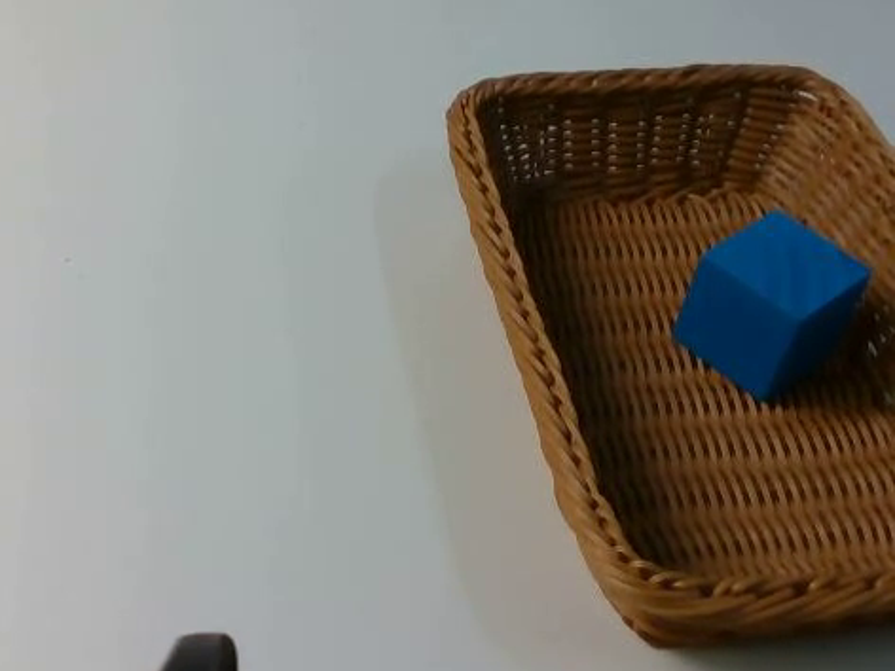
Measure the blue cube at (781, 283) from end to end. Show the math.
True size ≈ 6.9 cm
Edge pixels: (720, 373), (815, 234)
Apparent size = sqrt((815 - 720)^2 + (373 - 234)^2) = 168 px
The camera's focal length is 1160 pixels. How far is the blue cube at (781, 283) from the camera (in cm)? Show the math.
Distance = focal length * true size / apparent size = 1160 * 6.9 / 168 = 47.6 cm
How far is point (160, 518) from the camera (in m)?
0.469
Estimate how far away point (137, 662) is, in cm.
42.7
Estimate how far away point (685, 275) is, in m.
0.551
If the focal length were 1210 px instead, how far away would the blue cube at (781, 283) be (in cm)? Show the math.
Distance = focal length * true size / apparent size = 1210 * 6.9 / 168 = 49.7 cm
